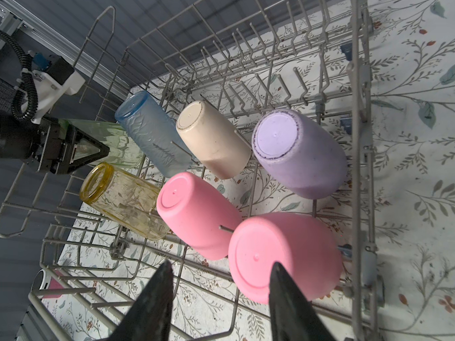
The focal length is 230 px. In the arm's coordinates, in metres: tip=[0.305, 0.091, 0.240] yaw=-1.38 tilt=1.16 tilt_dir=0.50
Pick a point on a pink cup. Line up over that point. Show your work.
Pink cup: pixel (283, 255)
Spot straight below the gripper: (336, 293)
Gap right in the image: about -0.002 m
Gap up in the image: about 0.018 m
Image right, in the arm's axes = (cos(yaw), sin(yaw)) = (cos(-1.38), sin(-1.38)) = (0.190, -0.982)
Image up, in the arm's axes = (-sin(yaw), cos(yaw)) = (0.982, 0.190)
Move = gap right * image right + gap up * image up = -0.002 * (0.190, -0.982) + 0.018 * (0.982, 0.190) = (0.017, 0.005) m
Goal = tip + move = (0.305, 0.091) + (0.017, 0.005) = (0.322, 0.096) m
Distance to move = sqrt(0.017^2 + 0.005^2) = 0.018 m
Lined up already (within 0.02 m)? 0.018 < 0.02, so yes
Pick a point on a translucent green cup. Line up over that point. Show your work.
Translucent green cup: pixel (119, 140)
Spot straight below the gripper: (336, 293)
Gap right in the image: about -0.291 m
Gap up in the image: about 0.237 m
Image right, in the arm's axes = (cos(yaw), sin(yaw)) = (cos(-1.38), sin(-1.38)) = (0.190, -0.982)
Image up, in the arm's axes = (-sin(yaw), cos(yaw)) = (0.982, 0.190)
Move = gap right * image right + gap up * image up = -0.291 * (0.190, -0.982) + 0.237 * (0.982, 0.190) = (0.177, 0.331) m
Goal = tip + move = (0.305, 0.091) + (0.177, 0.331) = (0.482, 0.422) m
Distance to move = sqrt(0.177^2 + 0.331^2) = 0.375 m
Lined up already (within 0.02 m)? 0.375 >= 0.02, so no
